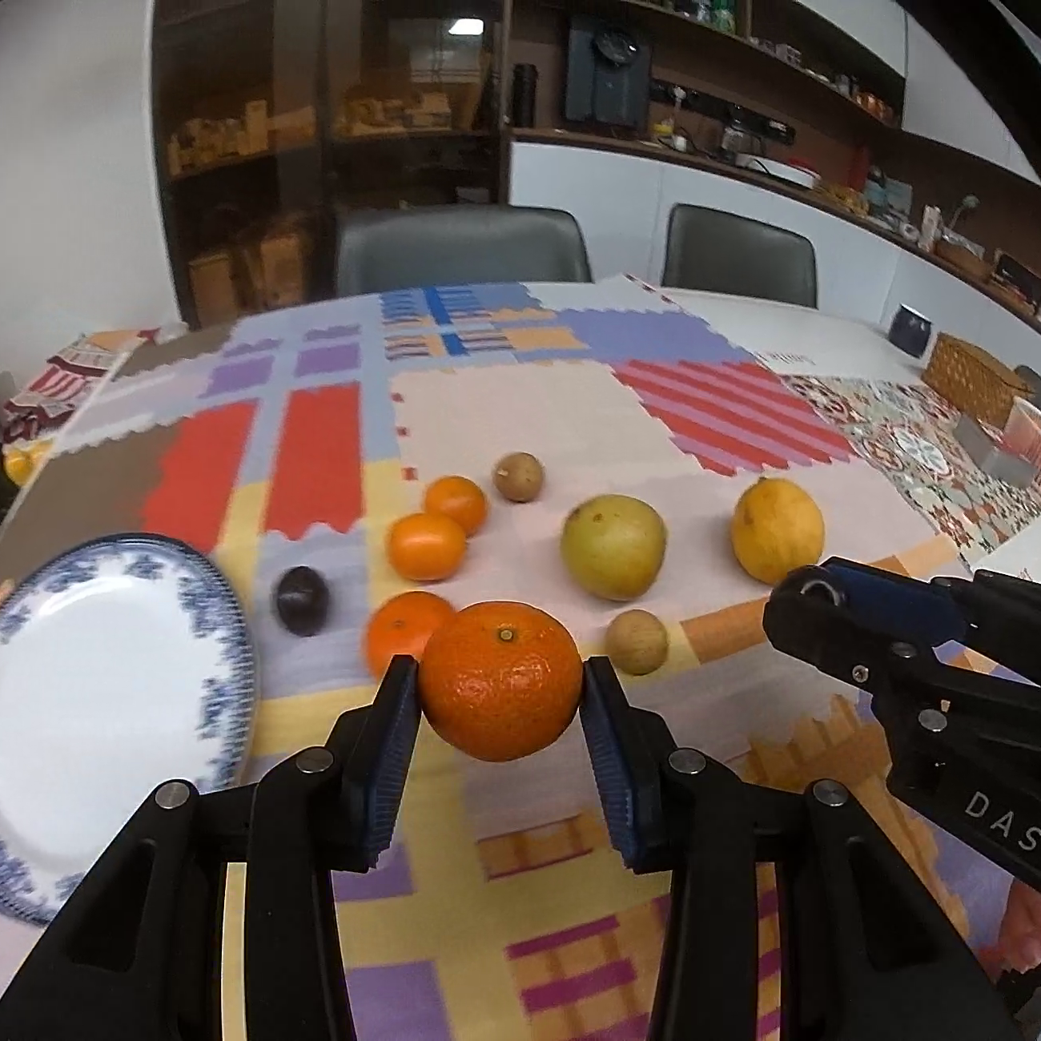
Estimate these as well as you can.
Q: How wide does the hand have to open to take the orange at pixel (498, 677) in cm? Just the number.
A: 3.8
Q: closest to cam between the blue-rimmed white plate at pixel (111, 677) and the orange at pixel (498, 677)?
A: orange
